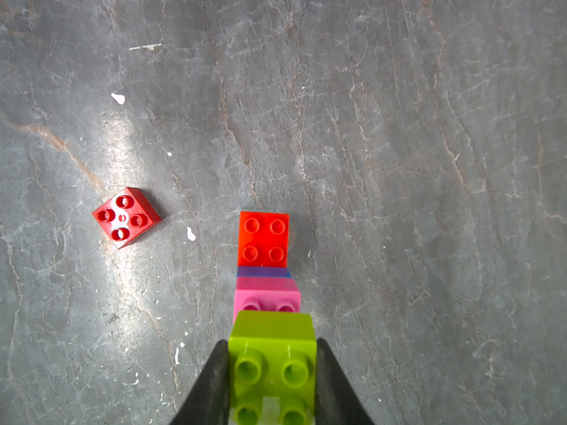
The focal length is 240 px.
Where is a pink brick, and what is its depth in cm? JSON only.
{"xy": [264, 294], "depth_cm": 11.1}
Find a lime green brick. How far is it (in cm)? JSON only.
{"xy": [271, 341], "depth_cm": 8.3}
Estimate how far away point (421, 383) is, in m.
0.232
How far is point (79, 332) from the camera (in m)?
0.194
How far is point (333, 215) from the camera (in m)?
0.215
